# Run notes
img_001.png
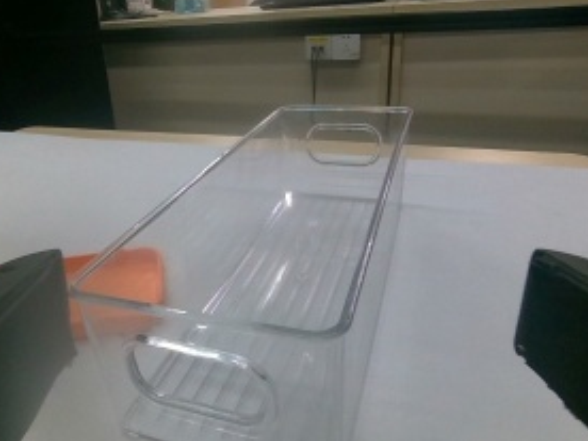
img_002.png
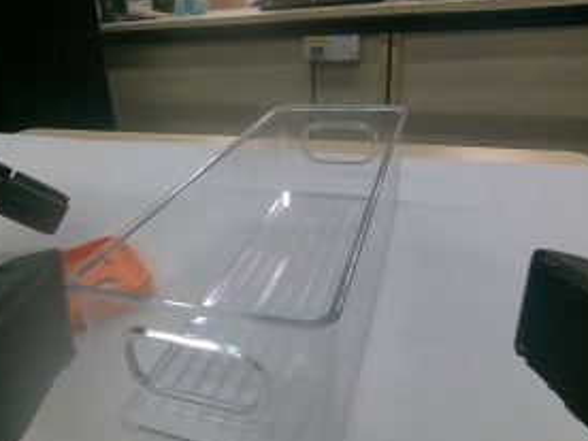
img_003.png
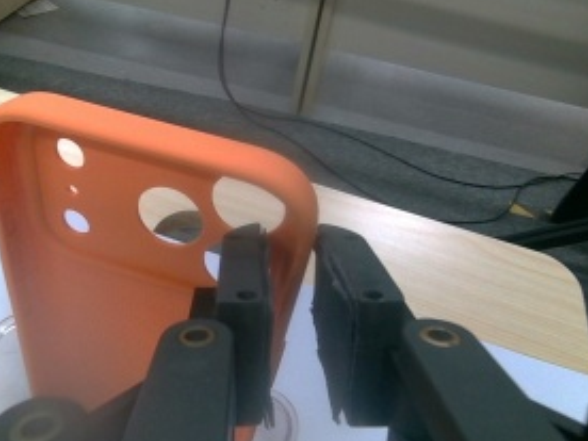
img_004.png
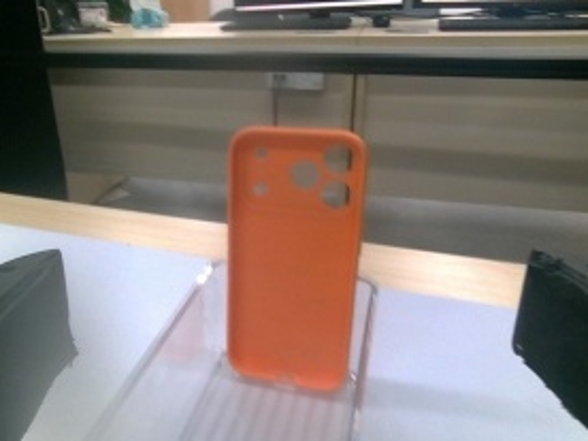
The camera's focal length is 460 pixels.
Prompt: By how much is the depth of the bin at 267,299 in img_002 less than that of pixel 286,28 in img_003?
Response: 1055 millimeters

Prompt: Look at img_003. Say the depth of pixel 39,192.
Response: about 91 millimeters

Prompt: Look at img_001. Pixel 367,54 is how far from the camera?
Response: about 1489 millimeters

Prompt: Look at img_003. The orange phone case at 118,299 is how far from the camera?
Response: about 109 millimeters

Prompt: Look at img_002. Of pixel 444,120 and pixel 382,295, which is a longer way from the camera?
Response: pixel 444,120

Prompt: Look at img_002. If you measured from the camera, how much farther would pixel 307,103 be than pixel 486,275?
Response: about 1316 millimeters

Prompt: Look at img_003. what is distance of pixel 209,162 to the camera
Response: about 75 millimeters

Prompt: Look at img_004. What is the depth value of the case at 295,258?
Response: about 268 millimeters

